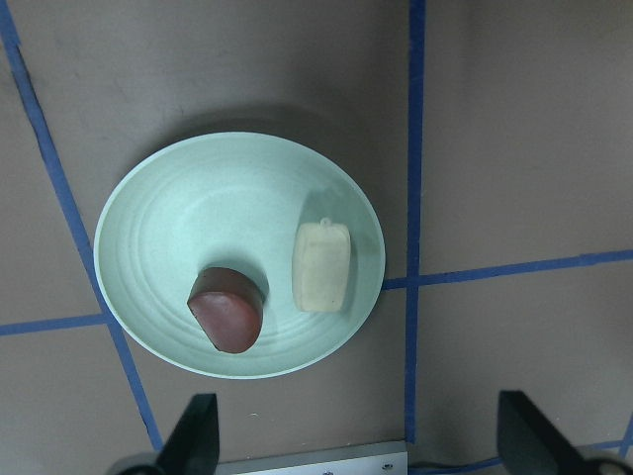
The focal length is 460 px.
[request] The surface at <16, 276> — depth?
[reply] ~33.4 cm
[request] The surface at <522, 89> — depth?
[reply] ~30.2 cm
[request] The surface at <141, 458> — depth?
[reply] ~43.3 cm
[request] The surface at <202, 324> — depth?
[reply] ~31.9 cm
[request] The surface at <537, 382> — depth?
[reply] ~43.5 cm
